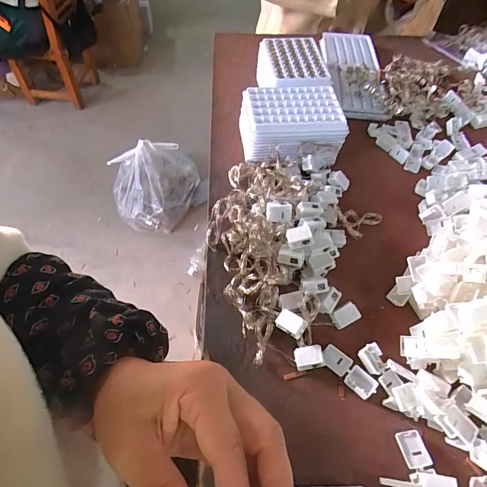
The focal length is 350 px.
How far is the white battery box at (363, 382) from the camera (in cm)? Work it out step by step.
Opposite edges: (349, 370), (375, 393)
Real size ≈ 3.3 cm
Size in the image = √((375 - 349)² + (393 - 370)²) = 35 px
Depth = focal length · real size / size in the image = 350 · 3.3 / 35 = 33.0 cm
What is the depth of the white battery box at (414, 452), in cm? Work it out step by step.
Opposite edges: (404, 431), (422, 469)
Real size ≈ 3.6 cm
Size in the image = √((422 - 404)² + (469 - 431)²) = 42 px
Depth = focal length · real size / size in the image = 350 · 3.6 / 42 = 30.0 cm
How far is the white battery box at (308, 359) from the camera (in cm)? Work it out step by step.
Opposite edges: (294, 360), (323, 355)
Real size ≈ 2.8 cm
Size in the image = √((323 - 294)² + (360 - 355)²) = 29 px
Depth = focal length · real size / size in the image = 350 · 2.8 / 29 = 33.8 cm
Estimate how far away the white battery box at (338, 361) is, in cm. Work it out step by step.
Opposite edges: (322, 351), (349, 370)
Real size ≈ 3.2 cm
Size in the image = √((349 - 322)² + (370 - 351)²) = 33 px
Depth = focal length · real size / size in the image = 350 · 3.2 / 33 = 33.9 cm
